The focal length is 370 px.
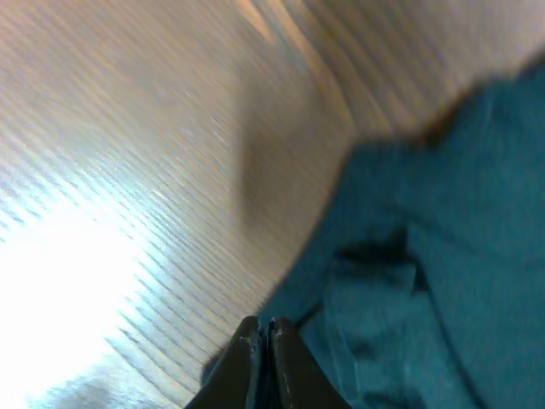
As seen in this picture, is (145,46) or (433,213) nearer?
(145,46)

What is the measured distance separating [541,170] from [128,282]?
241 millimetres

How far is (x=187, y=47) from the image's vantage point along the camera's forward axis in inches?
7.20

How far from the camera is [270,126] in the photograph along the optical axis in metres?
0.196

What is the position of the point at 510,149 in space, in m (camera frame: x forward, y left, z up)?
(0.211, -0.136, 0.032)

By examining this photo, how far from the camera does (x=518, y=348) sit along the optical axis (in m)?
0.242

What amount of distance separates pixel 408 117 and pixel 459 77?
3.9 cm

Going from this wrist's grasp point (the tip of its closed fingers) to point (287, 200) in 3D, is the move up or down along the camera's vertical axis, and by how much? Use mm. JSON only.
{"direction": "up", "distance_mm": 36}

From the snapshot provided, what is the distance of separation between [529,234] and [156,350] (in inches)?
9.02

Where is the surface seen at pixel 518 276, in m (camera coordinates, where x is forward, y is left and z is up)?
(0.233, -0.155, -0.046)

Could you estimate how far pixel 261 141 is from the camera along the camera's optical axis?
0.641 ft

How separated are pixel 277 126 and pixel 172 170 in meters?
0.060

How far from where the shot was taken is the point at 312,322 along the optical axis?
20.2cm

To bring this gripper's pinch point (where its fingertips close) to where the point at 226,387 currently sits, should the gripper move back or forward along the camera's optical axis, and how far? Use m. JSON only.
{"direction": "back", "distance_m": 0.036}

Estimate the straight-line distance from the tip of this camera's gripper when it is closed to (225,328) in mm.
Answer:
116

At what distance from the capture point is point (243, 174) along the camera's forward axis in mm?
196

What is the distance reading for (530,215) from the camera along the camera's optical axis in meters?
0.221

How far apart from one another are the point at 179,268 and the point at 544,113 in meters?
0.223

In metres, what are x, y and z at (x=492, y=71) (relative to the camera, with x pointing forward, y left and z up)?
(0.217, -0.129, 0.078)

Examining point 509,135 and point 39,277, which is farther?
point 509,135

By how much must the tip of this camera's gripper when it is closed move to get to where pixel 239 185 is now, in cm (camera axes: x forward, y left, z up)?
(10.1, 1.6, 4.4)

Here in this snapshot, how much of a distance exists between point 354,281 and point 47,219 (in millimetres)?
163

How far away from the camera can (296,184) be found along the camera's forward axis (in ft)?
0.662

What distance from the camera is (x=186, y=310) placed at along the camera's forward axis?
0.198 meters
